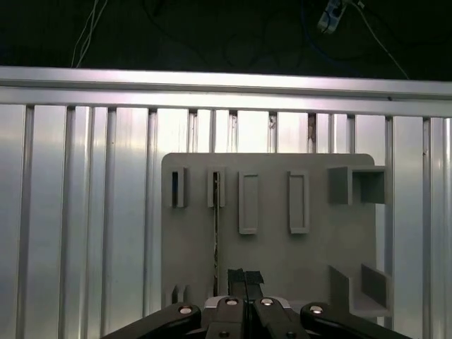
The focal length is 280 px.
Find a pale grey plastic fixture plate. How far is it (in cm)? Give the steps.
Location: (295, 217)
Edge pixels: (162, 234), (374, 235)
Span in the image = sqrt((374 - 162)^2 + (235 - 234)^2) = 212 px
True span: about 20.6 cm
Depth = focal length * true span / span in the image = 280 * 20.6 / 212 = 27.2 cm
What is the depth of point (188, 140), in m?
0.279
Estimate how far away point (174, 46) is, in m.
1.097
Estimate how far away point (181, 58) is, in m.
1.095
